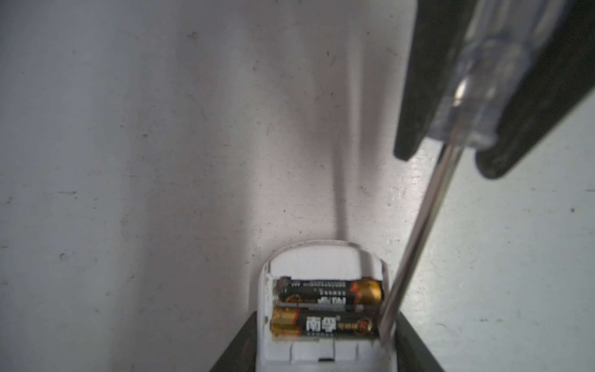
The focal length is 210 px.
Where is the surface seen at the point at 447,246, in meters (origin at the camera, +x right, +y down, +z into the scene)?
(0.061, 0.019, 0.100)

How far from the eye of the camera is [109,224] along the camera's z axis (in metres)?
0.103

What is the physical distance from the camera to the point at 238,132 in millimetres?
106

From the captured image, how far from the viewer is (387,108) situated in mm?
106

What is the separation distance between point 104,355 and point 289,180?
0.115 m

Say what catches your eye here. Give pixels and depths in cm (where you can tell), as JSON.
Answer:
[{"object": "screwdriver", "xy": [418, 225]}, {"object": "white remote control", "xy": [321, 260], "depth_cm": 8.9}]

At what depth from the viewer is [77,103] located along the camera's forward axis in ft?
0.356

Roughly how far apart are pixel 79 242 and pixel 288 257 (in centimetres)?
10.5

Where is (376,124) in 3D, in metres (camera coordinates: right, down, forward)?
(0.029, -0.037, 0.106)

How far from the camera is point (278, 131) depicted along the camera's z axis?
0.105 m

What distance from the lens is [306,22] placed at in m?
0.111

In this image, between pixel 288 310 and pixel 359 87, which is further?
pixel 359 87

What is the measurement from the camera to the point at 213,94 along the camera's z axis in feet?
0.354

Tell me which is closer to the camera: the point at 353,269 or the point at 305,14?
the point at 353,269

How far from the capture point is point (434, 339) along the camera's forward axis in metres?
0.096

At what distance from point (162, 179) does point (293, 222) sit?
0.228 feet

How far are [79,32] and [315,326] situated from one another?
18.4 centimetres
